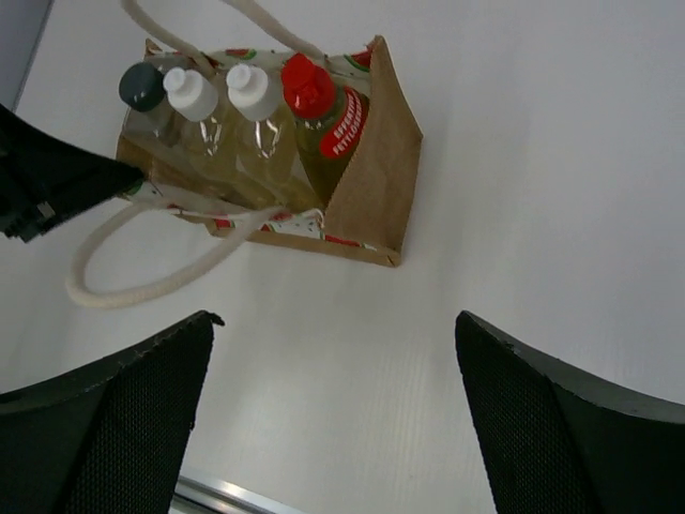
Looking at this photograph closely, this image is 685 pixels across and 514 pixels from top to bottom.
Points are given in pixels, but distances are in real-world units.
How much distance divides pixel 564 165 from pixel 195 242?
1.271 ft

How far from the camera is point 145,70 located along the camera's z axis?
30.4 cm

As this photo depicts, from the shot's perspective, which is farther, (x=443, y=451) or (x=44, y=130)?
(x=44, y=130)

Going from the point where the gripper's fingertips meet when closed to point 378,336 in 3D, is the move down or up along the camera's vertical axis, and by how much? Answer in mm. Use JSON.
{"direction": "down", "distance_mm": 51}

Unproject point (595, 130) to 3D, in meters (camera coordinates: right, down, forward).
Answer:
(0.224, -0.115, 0.367)

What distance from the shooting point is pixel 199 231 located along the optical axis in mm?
481

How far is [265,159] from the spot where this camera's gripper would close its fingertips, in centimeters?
18.9

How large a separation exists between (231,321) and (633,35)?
1.536 feet

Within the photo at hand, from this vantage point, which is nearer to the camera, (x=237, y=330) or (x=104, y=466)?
(x=104, y=466)

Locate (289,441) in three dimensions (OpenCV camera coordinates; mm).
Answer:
(-50, 172, 398)

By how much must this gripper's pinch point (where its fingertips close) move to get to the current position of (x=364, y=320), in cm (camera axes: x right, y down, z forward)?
(2.5, 3.7, 25.0)

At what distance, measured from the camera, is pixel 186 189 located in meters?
0.372

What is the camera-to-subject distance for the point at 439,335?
0.374 meters

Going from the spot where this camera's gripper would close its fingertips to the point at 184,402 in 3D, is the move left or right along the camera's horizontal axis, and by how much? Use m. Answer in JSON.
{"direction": "left", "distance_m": 0.042}

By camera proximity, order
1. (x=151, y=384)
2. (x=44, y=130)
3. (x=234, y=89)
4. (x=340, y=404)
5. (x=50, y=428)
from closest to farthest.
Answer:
(x=50, y=428), (x=151, y=384), (x=234, y=89), (x=340, y=404), (x=44, y=130)

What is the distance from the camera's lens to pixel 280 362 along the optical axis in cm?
41.7

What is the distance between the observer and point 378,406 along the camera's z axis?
0.378 meters

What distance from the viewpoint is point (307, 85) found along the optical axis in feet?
0.759

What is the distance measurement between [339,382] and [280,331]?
3.13 inches

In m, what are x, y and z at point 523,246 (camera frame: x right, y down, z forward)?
(0.159, -0.012, 0.367)

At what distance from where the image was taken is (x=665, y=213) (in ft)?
1.105

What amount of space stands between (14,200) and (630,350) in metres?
0.452

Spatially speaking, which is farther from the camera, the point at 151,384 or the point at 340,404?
the point at 340,404

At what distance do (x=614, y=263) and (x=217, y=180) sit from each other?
1.094 ft

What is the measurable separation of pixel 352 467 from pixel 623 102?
40.2cm

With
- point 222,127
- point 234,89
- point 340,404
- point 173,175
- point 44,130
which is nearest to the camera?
point 234,89

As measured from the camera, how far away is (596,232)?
0.350 metres
